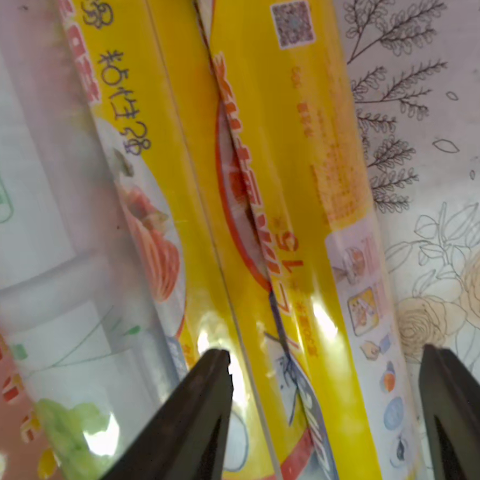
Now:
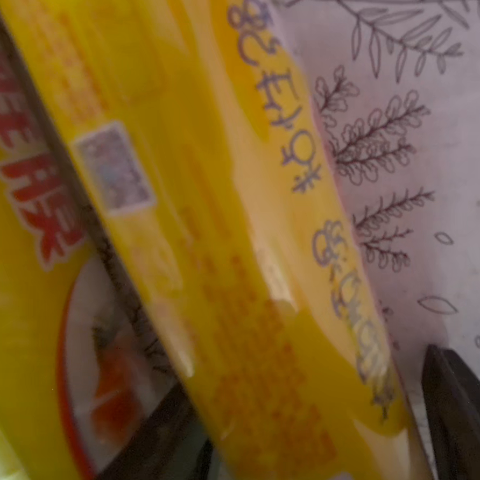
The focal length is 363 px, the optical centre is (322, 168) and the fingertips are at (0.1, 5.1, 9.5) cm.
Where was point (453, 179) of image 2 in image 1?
[459, 54]
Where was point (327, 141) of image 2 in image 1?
[380, 24]
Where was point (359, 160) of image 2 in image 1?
[400, 38]
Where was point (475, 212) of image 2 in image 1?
[472, 78]
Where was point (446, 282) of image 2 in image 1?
[452, 128]
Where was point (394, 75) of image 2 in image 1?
out of view
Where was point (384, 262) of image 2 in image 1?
[412, 113]
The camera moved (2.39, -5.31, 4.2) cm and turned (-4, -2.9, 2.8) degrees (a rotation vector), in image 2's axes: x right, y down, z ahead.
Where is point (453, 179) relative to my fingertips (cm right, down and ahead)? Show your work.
Same point in image 1: (459, 54)
Lens distortion: small
Without the rotation = (459, 54) rotated by (4, 2.9, -2.8) degrees = (478, 15)
Disparity in y = 15 - 179 = -164 px
Pixels from centre = 15 - 168 = -153 px
Depth = (focal length * move down - pixels from centre * move ahead) / disparity = (363 * (-5.31) - (-153) * 4.2) / (-164) = (-1927.53 - (-642.6)) / (-164) = -1284.93 / (-164) = 7.8 cm
Right of the camera = (x - centre x) * depth / focal length = (453 - 322) * 7.8 / 363 = 2.8 cm
Down from the camera = (y - centre y) * depth / focal length = (179 - 168) * 7.8 / 363 = 0.2 cm
Offset = (right, down, depth) - fingertips = (2.8, 0.2, 7.8) - (0.1, 5.1, 9.5) = (2.7, -4.9, -1.7) cm
Is that point where the fingertips would close? no
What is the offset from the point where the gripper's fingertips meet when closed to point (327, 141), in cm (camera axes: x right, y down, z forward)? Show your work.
Same point in image 1: (380, 24)
Lens distortion: small, but non-square pixels can throw off triangulation
Estimated depth: about 8.5 cm
Right of the camera = (x - centre x) * depth / focal length = (327 - 322) * 8.5 / 363 = 0.1 cm
Down from the camera = (y - centre y) * depth / focal length = (141 - 168) * 8.5 / 363 = -0.6 cm
Offset = (right, down, depth) - fingertips = (0.1, -0.6, 8.5) - (0.1, 5.1, 9.5) = (0.0, -5.7, -1.0) cm
Is that point where the fingertips would close? no
